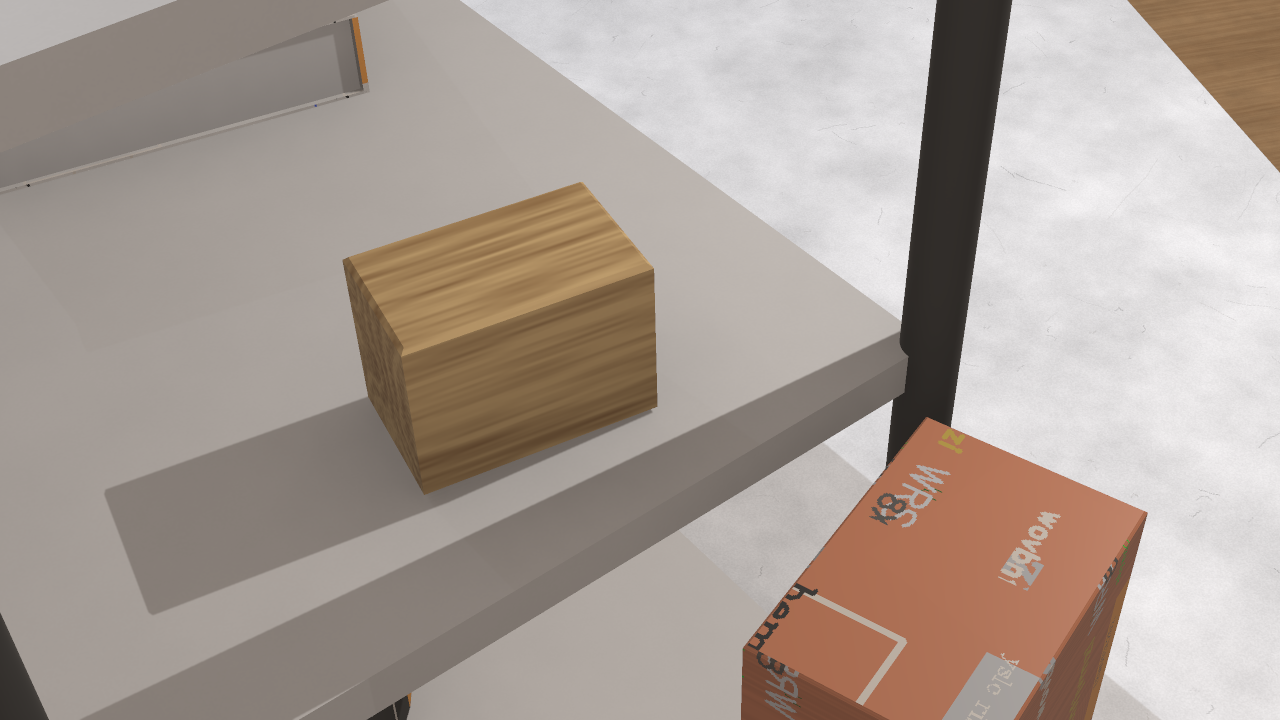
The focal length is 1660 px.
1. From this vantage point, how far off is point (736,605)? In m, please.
0.620
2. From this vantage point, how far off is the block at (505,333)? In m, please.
0.399
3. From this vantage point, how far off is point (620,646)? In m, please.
0.607
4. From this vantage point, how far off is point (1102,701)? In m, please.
0.601
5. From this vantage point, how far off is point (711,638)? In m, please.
0.609
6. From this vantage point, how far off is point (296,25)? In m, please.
0.273
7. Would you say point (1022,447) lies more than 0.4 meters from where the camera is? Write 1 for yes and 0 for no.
1
